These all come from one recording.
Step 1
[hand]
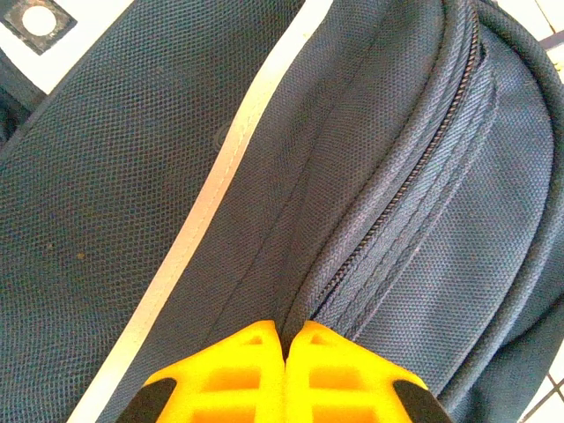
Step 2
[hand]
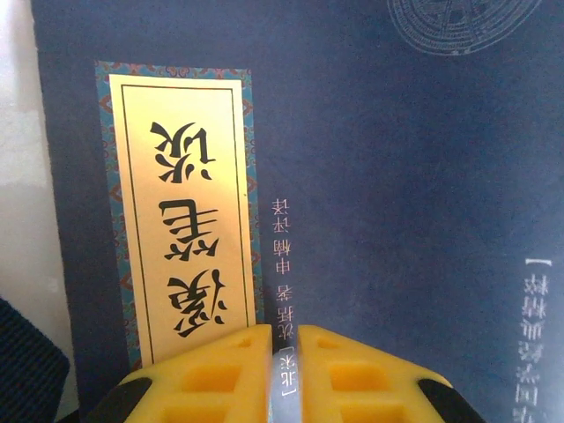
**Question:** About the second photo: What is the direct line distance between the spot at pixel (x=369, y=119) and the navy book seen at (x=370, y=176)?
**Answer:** 15 mm.

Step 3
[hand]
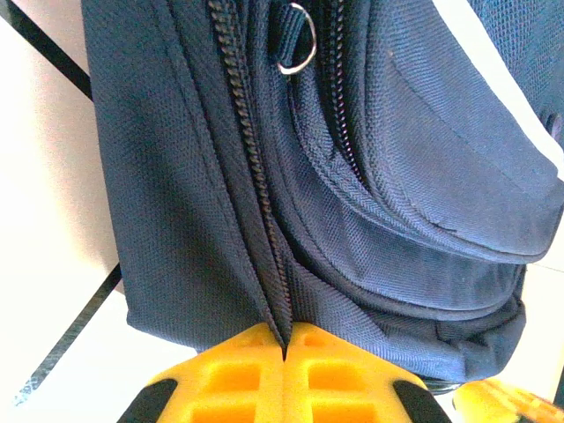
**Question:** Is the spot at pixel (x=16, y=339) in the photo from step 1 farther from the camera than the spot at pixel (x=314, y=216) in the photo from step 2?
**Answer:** Yes.

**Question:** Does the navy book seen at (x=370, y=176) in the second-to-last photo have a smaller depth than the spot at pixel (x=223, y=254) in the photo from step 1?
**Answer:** Yes.

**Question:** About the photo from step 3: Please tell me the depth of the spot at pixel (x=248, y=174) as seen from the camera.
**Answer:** 80 mm.

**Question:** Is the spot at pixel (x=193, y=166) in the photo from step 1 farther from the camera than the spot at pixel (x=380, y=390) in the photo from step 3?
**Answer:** Yes.

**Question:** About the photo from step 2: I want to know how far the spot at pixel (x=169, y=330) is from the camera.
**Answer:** 79 mm.

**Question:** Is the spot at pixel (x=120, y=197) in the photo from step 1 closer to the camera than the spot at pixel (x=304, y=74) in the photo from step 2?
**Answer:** No.

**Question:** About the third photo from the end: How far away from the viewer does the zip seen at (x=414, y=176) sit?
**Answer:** 91 mm.

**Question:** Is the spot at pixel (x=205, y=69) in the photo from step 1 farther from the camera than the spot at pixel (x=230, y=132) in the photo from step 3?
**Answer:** Yes.

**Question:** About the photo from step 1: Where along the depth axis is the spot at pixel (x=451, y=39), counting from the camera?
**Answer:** 92 mm.

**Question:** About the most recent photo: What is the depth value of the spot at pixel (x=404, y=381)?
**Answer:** 64 mm.

